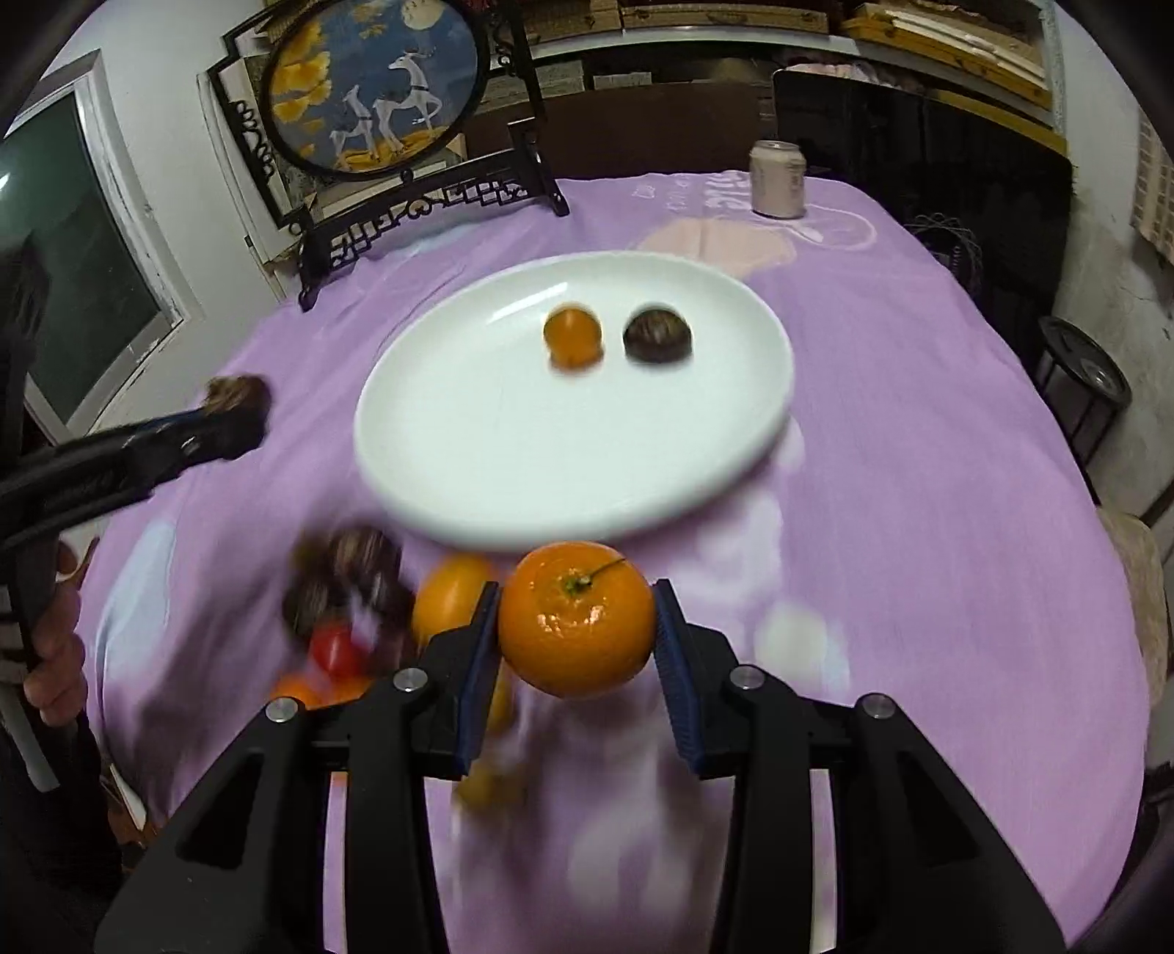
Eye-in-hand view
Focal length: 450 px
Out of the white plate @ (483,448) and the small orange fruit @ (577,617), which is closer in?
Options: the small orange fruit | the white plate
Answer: the small orange fruit
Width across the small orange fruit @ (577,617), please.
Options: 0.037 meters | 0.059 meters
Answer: 0.037 meters
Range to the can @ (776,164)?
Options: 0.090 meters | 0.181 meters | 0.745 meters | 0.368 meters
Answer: 0.368 meters
